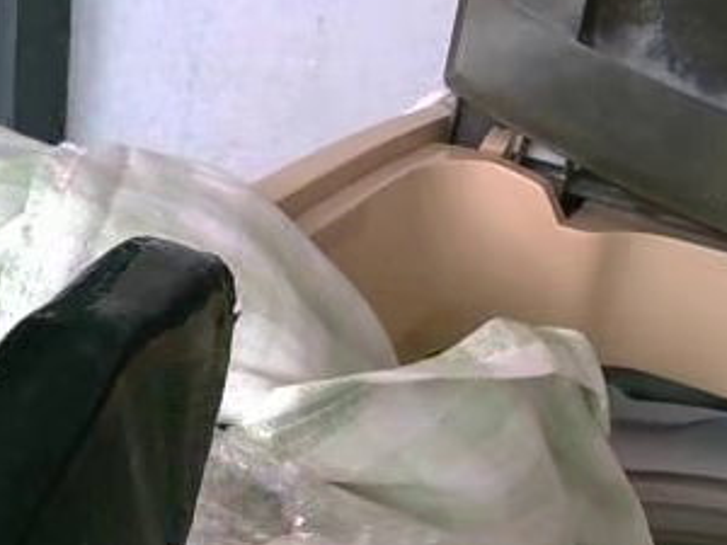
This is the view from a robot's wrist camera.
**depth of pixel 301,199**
Roughly 35.4 centimeters

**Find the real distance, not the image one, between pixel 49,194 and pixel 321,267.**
Roughly 7.2 centimeters

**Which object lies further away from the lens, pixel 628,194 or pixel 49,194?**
Pixel 628,194

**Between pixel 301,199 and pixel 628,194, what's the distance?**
Roughly 15.9 centimeters

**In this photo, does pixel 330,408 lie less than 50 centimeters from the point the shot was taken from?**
Yep

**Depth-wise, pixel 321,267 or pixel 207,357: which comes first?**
Pixel 207,357

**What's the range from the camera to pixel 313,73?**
Roughly 67.5 centimeters

